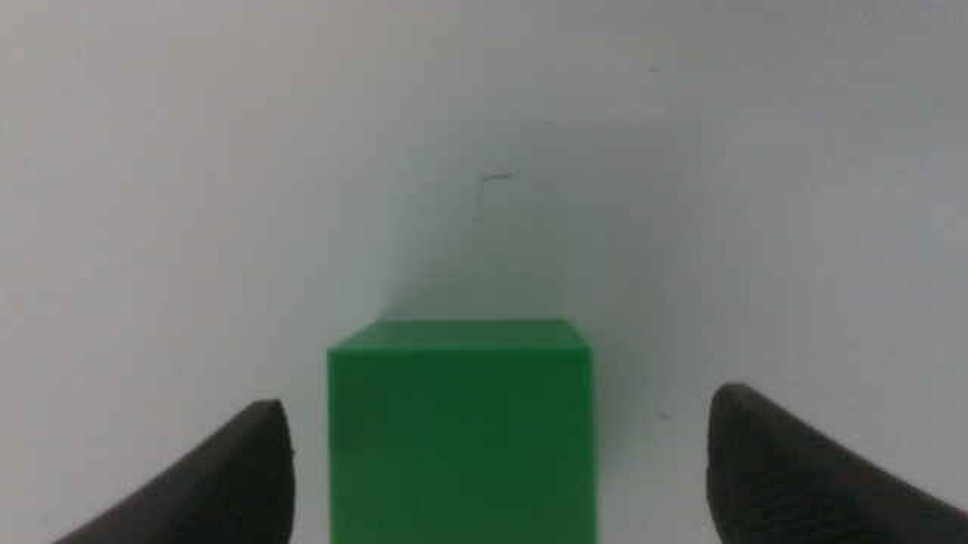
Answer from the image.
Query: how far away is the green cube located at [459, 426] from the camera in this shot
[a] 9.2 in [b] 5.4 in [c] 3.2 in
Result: [b] 5.4 in
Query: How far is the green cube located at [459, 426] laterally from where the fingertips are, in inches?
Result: 0.3 in left
